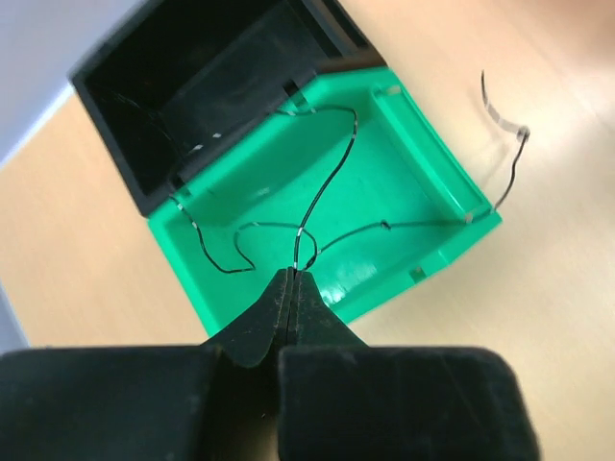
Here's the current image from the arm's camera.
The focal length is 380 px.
How far is point (270, 83) from where the picture was taken?
[A] 29.2cm
[B] 14.9cm
[C] 7.6cm
[D] 57.1cm
A
How far is point (191, 261) from where the picture was taken?
[A] 66.9cm
[B] 114.0cm
[C] 39.3cm
[D] 23.1cm
D
How far is point (128, 275) from where the picture was taken?
[A] 61.2cm
[B] 18.6cm
[C] 33.7cm
C
How far is point (216, 13) from where the picture was taken?
[A] 27.5cm
[B] 122.9cm
[C] 13.0cm
[D] 58.1cm
A
